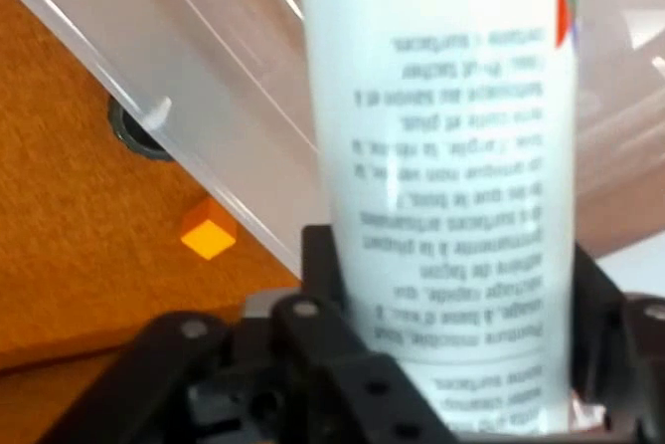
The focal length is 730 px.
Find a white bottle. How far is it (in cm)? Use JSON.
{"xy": [442, 123], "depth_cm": 12.3}
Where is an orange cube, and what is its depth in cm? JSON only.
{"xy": [209, 228], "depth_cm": 49.6}
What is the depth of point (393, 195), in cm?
12.9
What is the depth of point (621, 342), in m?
0.125
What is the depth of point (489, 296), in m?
0.130
